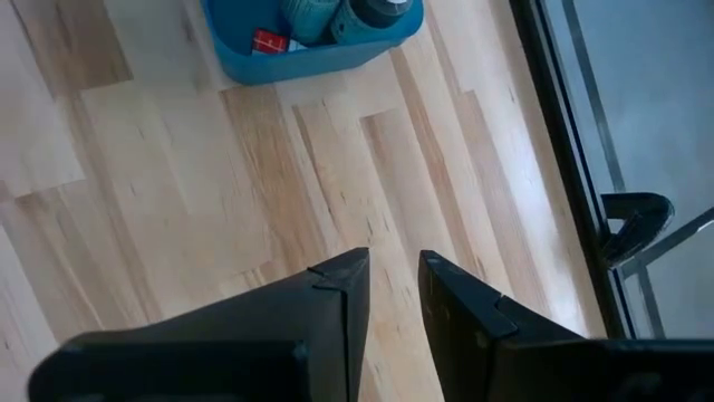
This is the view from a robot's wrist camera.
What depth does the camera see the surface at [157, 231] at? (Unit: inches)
8.8 in.
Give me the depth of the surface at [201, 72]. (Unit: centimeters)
23.5 cm.
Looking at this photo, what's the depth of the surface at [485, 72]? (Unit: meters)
0.319 m.
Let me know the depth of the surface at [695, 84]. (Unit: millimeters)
1786 mm.
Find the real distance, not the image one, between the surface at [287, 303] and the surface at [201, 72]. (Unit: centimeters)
22.2 cm.
